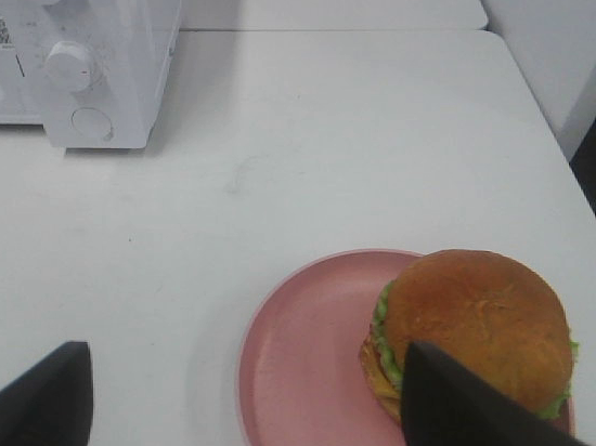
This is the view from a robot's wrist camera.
I need to line up with the burger. How far sideways in meters? Reply in plain English.
Answer:
The left/right gap between the gripper fingers and the burger measures 0.121 meters to the right.
what's the forward distance to the burger from the fingertips along the approach axis
Answer in meters. Reply in plain English.
Answer:
Measured along the approach axis, the fingertips are short of the burger by 0.145 meters.
how much left or right till im lined up with the pink plate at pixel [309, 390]
Answer in meters. Reply in plain English.
Answer:
The side-to-side move that centers the gripper on the pink plate is 0.045 meters to the right.
Can you tell how far the pink plate is from the camera in meters? Reply in plain English.
Answer:
Measured from the camera, the pink plate is 0.367 meters away.
up or down, tool frame, gripper line to the pink plate, how far
Answer in meters. Reply in plain English.
Answer:
The tool-frame vertical offset from the gripper line to the pink plate comes out to 0.155 meters down.
